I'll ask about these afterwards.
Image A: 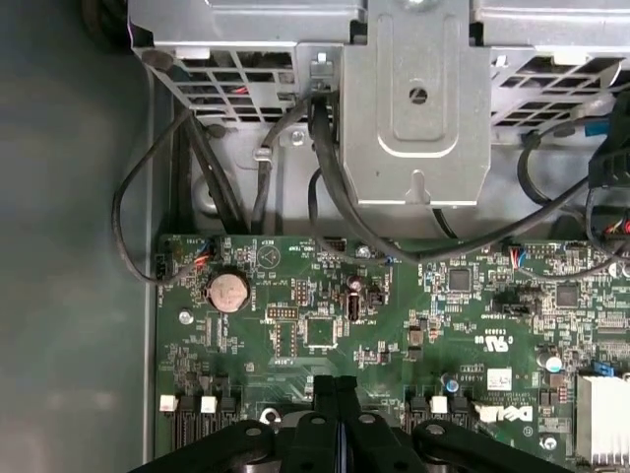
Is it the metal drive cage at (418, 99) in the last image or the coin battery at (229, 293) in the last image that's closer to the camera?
The metal drive cage is in front.
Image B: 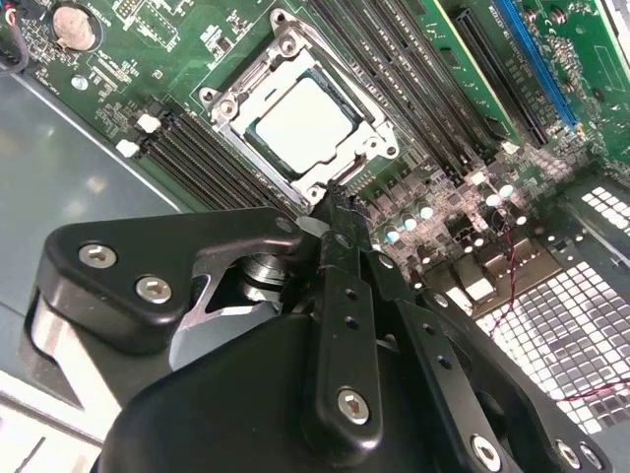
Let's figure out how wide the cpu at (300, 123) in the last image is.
My estimate is 0.043 m.
